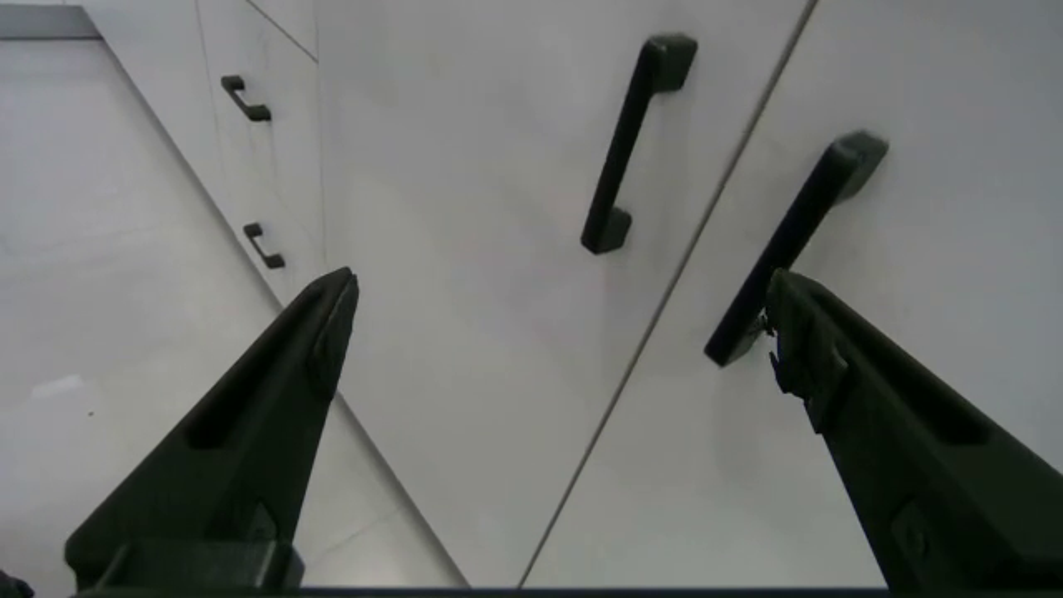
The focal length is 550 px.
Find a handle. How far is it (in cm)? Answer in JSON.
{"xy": [666, 57], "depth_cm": 19.6}
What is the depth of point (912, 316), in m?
0.169
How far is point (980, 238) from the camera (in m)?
0.150
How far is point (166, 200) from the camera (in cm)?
109.7
